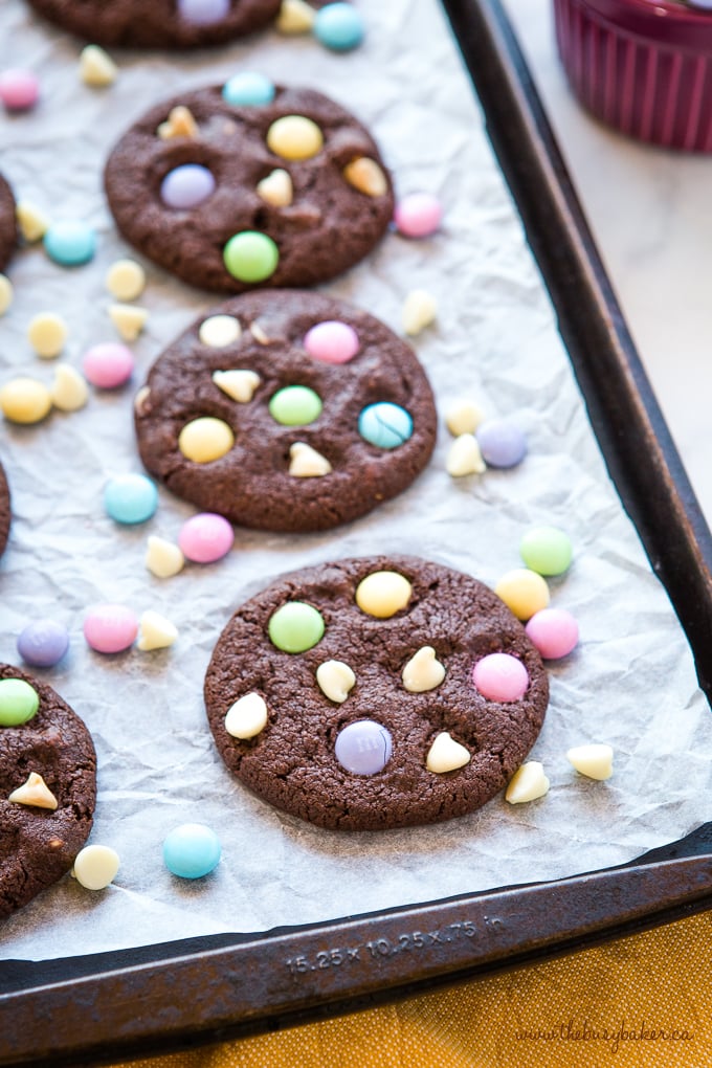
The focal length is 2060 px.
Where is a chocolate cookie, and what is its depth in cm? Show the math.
Location: (372, 694)
Opposite edges: (205, 694), (548, 694)
Apparent span = 548 - 205 = 343 px
Actual span ~ 7.9 cm
Distance = focal length * actual span / apparent span = 2060 * 7.9 / 343 = 47.4 cm
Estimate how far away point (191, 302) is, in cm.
55.4
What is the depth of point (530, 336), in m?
0.537
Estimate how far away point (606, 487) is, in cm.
50.9
